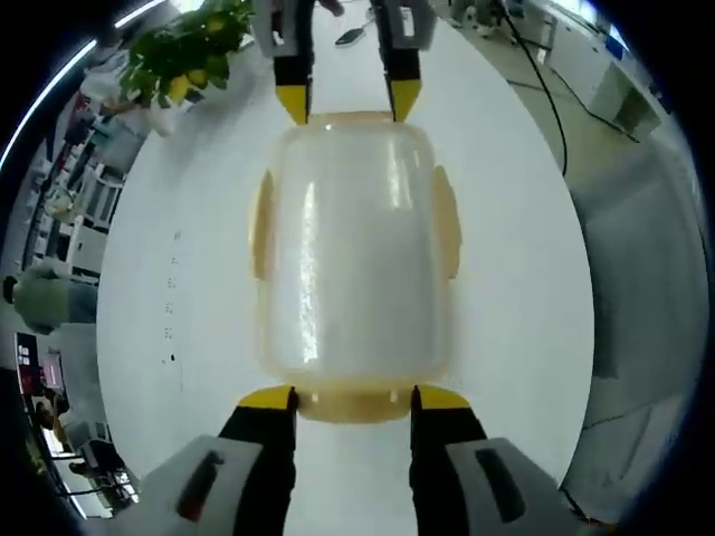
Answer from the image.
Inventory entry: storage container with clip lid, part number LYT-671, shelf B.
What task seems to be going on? Two grippers seem to be handling a whitish plastic container over a table.
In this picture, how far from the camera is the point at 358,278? About 16.2cm
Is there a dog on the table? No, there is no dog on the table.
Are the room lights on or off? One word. On
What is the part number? The part number is LYT-671.
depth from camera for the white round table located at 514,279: About 19.9cm
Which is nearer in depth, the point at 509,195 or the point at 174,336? The point at 509,195
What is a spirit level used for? A spirit level is used to check whether a surface is level or plumb.
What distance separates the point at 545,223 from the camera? About 19.7cm
